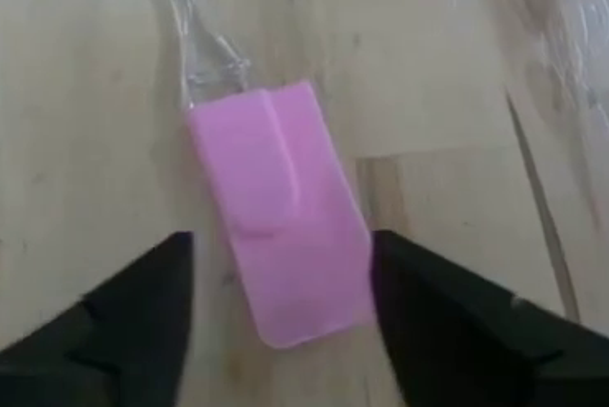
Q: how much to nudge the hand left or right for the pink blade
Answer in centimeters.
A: right 0.2 centimeters
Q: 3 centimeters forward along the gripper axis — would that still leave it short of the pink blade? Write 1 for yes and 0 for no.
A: 0
